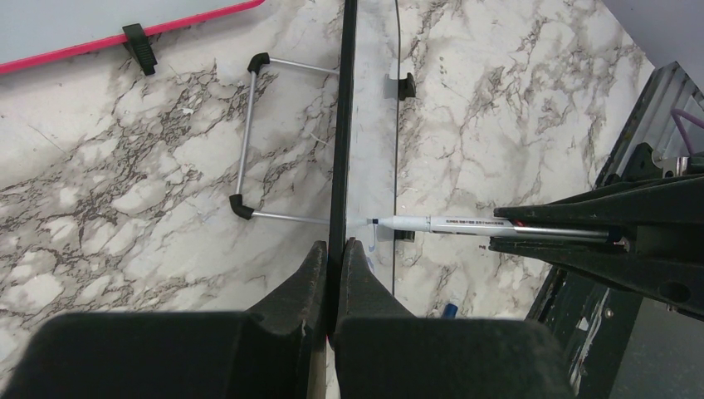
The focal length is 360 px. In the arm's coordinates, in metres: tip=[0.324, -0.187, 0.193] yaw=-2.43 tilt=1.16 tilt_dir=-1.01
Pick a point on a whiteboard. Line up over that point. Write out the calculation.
Whiteboard: pixel (52, 29)
Going straight down, the gripper lands at: (274, 276)
Gap right in the picture ≈ -0.172 m
Gap up in the picture ≈ 0.164 m
Picture right, in the arm's axes = (cos(yaw), sin(yaw)) = (cos(-2.43), sin(-2.43)) = (-0.757, -0.653)
Picture up, in the arm's axes = (-sin(yaw), cos(yaw)) = (0.653, -0.757)
Move = gap right × picture right + gap up × picture up = -0.172 × (-0.757, -0.653) + 0.164 × (0.653, -0.757) = (0.237, -0.012) m
Target = tip + move = (0.324, -0.187) + (0.237, -0.012) = (0.561, -0.199) m
Distance to move = √(0.237² + (-0.012)²) = 0.237 m
Lined up already (within 0.02 m)? 0.237 ≥ 0.02, so no
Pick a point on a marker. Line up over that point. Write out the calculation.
Marker: pixel (443, 224)
Going straight down, the gripper lands at: (274, 276)
Gap right in the picture ≈ 0.070 m
Gap up in the picture ≈ 0.020 m
Picture right, in the arm's axes = (cos(yaw), sin(yaw)) = (cos(-2.43), sin(-2.43)) = (-0.757, -0.653)
Picture up, in the arm's axes = (-sin(yaw), cos(yaw)) = (0.653, -0.757)
Move = gap right × picture right + gap up × picture up = 0.070 × (-0.757, -0.653) + 0.020 × (0.653, -0.757) = (-0.040, -0.061) m
Target = tip + move = (0.324, -0.187) + (-0.040, -0.061) = (0.284, -0.248) m
Distance to move = √((-0.040)² + (-0.061)²) = 0.073 m
Lined up already (within 0.02 m)? 0.073 ≥ 0.02, so no
